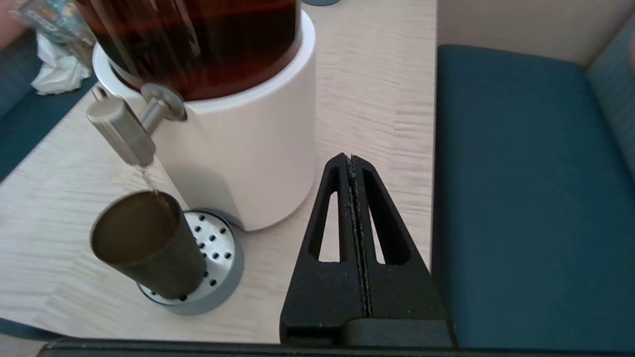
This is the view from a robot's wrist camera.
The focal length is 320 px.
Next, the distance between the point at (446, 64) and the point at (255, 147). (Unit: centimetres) Approximately 106 cm.
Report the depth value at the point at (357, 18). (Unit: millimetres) Roughly 763 mm from the viewpoint.
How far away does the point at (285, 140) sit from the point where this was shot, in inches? Looks like 13 in.
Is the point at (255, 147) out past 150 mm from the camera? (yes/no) yes
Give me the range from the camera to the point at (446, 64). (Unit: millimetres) Roughly 1156 mm.
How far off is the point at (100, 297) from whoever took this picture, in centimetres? About 40 cm from the camera.
